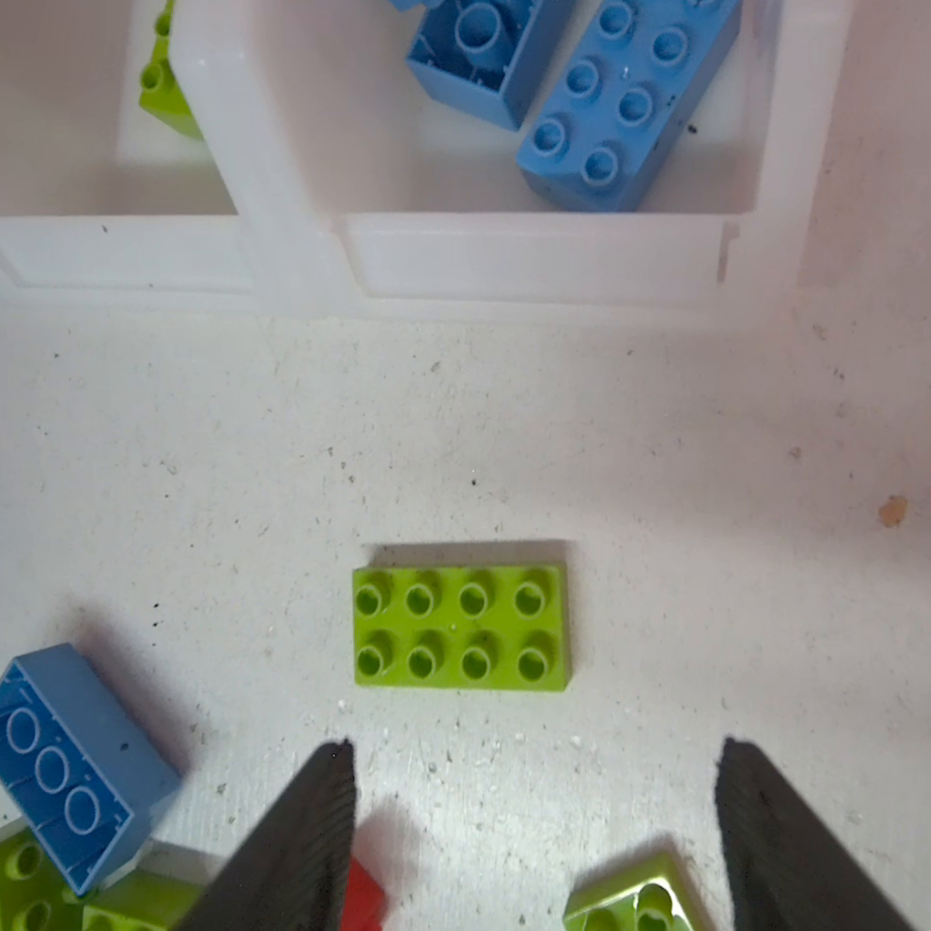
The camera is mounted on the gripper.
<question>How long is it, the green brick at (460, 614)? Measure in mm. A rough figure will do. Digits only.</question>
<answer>64</answer>
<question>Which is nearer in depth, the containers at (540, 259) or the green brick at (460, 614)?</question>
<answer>containers</answer>
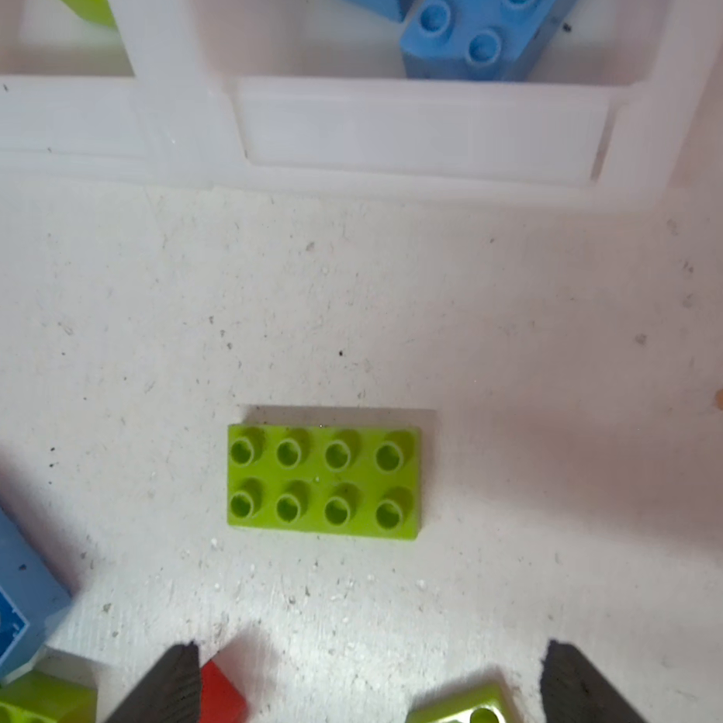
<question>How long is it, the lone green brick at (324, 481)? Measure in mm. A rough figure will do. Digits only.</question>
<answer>63</answer>
